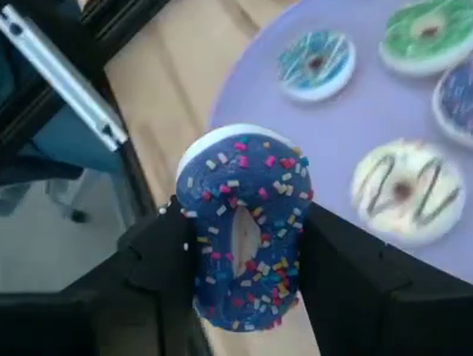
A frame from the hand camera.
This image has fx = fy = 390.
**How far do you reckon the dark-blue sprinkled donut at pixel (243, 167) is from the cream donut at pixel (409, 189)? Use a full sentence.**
Between the dark-blue sprinkled donut at pixel (243, 167) and the cream donut at pixel (409, 189), the distance is 12.6 centimeters.

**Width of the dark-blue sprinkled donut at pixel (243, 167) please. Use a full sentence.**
A grasp on the dark-blue sprinkled donut at pixel (243, 167) requires a jaw opening of about 2.5 centimeters.

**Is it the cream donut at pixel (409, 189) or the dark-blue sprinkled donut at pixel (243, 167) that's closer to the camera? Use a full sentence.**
Of the dark-blue sprinkled donut at pixel (243, 167) and the cream donut at pixel (409, 189), the one nearer the lens is the dark-blue sprinkled donut.

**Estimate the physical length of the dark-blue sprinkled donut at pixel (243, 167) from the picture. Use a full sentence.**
The longest visible dimension of the dark-blue sprinkled donut at pixel (243, 167) is 5.0 centimeters.

